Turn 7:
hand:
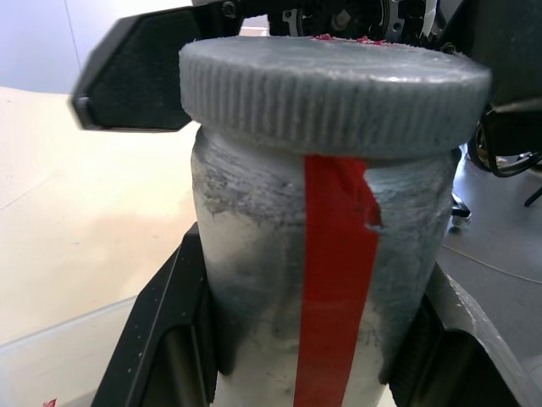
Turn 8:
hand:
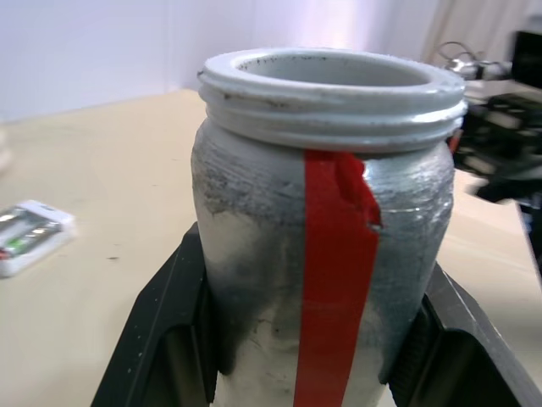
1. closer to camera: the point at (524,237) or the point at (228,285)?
the point at (228,285)
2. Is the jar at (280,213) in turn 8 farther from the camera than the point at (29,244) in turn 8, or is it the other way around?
the point at (29,244) in turn 8
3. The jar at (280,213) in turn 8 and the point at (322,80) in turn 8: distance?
4 centimetres
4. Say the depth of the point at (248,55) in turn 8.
7 centimetres
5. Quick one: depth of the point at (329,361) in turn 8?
6 centimetres
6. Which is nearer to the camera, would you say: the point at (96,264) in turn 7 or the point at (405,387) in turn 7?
the point at (405,387) in turn 7
